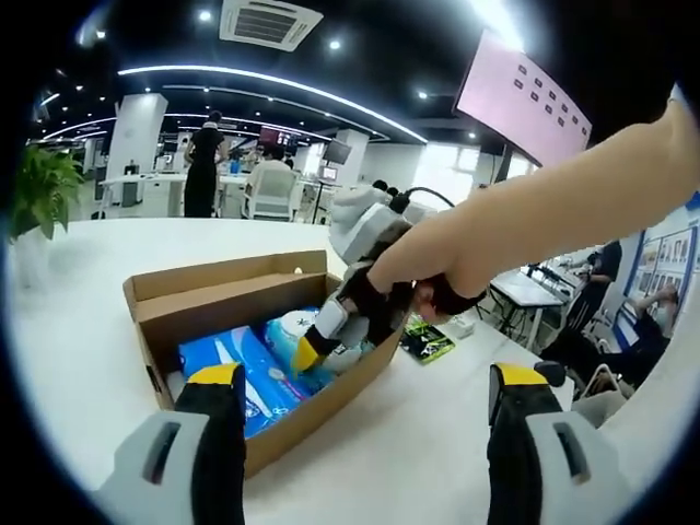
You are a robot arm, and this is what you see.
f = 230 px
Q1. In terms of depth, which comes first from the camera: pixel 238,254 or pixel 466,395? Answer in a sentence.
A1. Of pixel 238,254 and pixel 466,395, the shallower in depth is pixel 466,395.

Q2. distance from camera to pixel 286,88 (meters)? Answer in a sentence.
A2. From the lens, pixel 286,88 is about 3.388 meters away.

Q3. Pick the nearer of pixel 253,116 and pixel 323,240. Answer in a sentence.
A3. Depth-wise, of pixel 253,116 and pixel 323,240, the nearer is pixel 323,240.

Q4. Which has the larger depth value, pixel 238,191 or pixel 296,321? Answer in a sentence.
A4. Of pixel 238,191 and pixel 296,321, the more distant from the viewpoint is pixel 238,191.

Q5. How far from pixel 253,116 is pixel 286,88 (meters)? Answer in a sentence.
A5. The distance separating pixel 286,88 and pixel 253,116 is roughly 1.979 meters.

